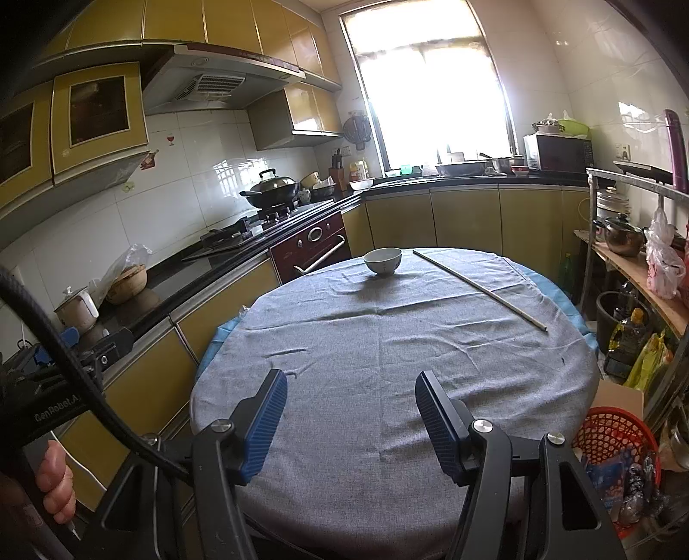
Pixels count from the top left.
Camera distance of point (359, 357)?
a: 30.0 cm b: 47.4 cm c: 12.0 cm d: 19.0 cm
b

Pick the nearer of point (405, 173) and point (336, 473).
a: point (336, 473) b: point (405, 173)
a

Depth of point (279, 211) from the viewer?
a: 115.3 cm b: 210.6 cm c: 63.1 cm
a

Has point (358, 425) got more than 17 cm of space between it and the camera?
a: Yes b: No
a

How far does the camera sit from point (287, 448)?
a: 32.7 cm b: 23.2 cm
a

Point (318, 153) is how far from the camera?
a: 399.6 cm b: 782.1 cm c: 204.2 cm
c

